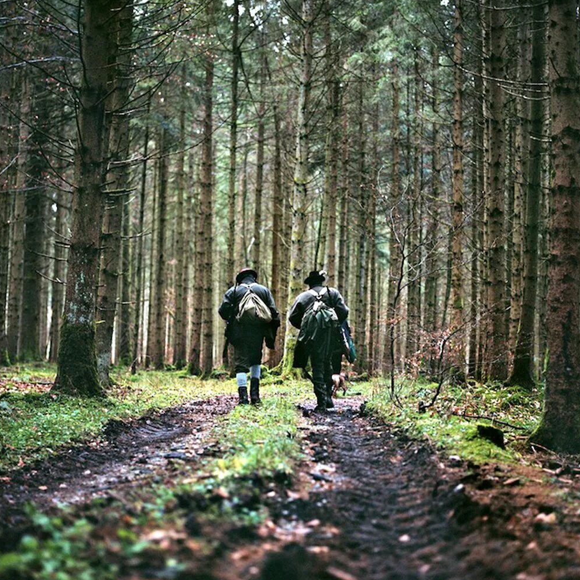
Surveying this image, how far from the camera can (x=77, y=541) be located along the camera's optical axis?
298cm

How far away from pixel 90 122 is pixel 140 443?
5.99 m

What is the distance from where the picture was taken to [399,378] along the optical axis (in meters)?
12.5

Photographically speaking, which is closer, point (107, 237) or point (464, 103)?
point (107, 237)

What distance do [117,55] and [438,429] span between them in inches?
357

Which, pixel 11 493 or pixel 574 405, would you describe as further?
pixel 574 405

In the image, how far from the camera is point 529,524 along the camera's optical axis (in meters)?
3.98

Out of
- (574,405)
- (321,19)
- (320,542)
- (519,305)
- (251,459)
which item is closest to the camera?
(320,542)

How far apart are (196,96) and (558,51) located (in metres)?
16.4

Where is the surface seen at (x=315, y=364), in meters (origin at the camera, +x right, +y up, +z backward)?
(0.46, -1.34, -10.52)

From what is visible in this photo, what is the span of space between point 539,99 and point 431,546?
5.40m

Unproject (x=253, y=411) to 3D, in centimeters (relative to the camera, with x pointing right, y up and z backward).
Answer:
(-55, -185, -900)

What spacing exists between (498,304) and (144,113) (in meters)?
13.5

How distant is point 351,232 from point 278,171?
7.70 metres

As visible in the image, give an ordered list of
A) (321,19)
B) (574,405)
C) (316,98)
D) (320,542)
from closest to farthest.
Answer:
1. (320,542)
2. (574,405)
3. (321,19)
4. (316,98)

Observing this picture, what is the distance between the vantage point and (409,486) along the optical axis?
17.0ft

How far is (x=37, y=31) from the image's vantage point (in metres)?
13.3

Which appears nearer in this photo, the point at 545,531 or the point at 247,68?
the point at 545,531

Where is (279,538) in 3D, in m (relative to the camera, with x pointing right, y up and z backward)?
(-0.06, -1.50, -3.53)

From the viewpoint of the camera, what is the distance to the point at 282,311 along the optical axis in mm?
21335

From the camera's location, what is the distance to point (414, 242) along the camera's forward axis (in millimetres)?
22760

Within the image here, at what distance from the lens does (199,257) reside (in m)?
19.4

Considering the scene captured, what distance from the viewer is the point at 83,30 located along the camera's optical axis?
36.0 feet
